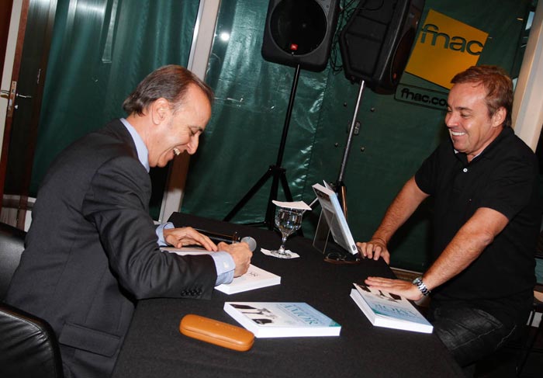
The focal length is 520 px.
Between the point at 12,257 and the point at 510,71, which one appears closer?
the point at 12,257

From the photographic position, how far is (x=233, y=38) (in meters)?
4.51

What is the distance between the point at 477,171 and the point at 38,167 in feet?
11.5

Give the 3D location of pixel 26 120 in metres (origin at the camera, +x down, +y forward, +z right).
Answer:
(-0.48, 3.65, -1.72)

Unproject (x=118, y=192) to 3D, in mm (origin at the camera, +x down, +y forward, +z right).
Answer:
(8, 1371, -404)

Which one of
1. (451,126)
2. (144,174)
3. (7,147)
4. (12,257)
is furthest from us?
(7,147)

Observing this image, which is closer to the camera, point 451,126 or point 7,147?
point 451,126

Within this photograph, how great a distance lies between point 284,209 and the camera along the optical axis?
1.98m

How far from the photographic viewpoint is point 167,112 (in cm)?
169

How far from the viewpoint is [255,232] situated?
93.8 inches

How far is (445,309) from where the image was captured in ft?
7.02

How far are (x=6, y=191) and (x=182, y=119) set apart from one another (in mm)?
2404

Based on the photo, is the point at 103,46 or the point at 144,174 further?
the point at 103,46

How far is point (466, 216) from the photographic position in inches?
89.1

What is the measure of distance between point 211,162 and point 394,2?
2.02m

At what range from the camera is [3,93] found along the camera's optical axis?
3283 mm

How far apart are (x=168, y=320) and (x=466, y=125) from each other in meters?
1.55

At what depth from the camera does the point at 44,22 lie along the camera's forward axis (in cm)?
367

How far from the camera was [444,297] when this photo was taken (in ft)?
7.55

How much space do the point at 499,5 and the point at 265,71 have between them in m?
2.18

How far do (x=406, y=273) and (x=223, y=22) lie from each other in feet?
9.33

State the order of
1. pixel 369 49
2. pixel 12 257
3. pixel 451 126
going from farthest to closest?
pixel 369 49
pixel 451 126
pixel 12 257

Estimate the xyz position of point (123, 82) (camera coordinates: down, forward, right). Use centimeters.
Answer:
(-89, 437, -124)
